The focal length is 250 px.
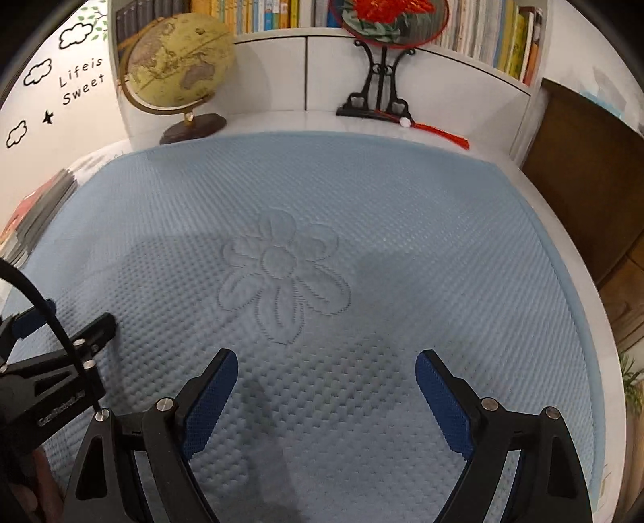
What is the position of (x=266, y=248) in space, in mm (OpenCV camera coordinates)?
(-41, -25, 169)

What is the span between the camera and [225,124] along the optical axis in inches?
14.11

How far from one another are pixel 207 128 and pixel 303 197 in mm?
294

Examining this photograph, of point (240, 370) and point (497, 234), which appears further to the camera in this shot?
point (497, 234)

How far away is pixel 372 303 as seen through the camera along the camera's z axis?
14.6 cm

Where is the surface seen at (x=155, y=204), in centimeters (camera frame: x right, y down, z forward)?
(-17.4, -8.3, 20.3)

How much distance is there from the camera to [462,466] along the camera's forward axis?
89 millimetres

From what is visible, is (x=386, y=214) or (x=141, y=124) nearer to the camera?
(x=386, y=214)

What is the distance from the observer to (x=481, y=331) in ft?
0.444

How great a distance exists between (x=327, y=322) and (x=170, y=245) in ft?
0.458

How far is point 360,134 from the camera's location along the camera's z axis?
307 mm

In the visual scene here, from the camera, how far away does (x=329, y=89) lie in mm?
366

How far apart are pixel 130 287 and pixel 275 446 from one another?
0.494 ft

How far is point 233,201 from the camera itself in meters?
0.201

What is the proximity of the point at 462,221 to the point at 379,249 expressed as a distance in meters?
0.099

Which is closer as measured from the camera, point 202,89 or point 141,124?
point 202,89

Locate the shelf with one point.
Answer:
(475,73)

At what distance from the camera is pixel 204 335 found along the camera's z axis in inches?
5.10

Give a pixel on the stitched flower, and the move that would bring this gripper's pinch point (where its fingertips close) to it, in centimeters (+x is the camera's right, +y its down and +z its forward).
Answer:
[282,278], offset (-2.8, -4.0, 2.5)
